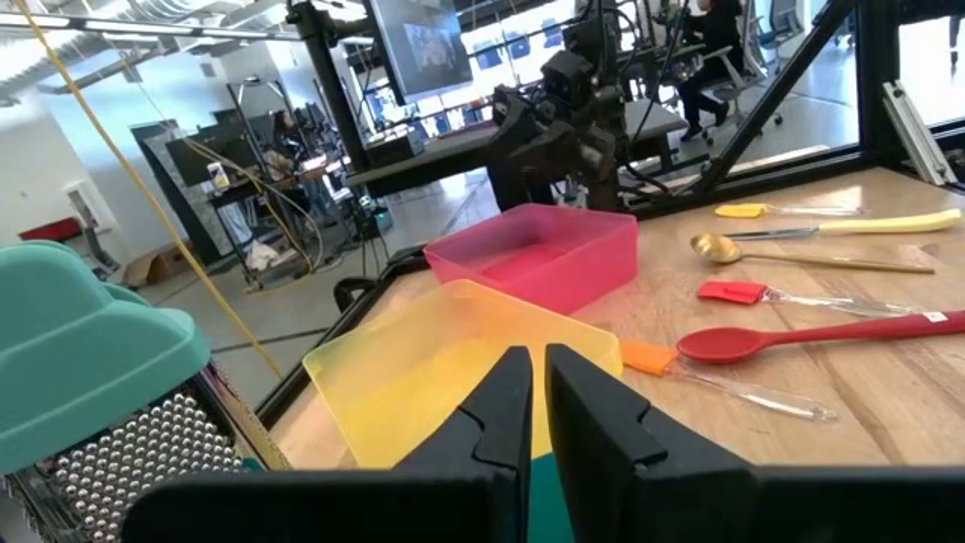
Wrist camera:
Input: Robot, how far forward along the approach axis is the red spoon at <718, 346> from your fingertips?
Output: approximately 249 mm
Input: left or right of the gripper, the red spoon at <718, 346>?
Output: right
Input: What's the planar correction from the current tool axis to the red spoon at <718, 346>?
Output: right by 174 mm, down by 129 mm
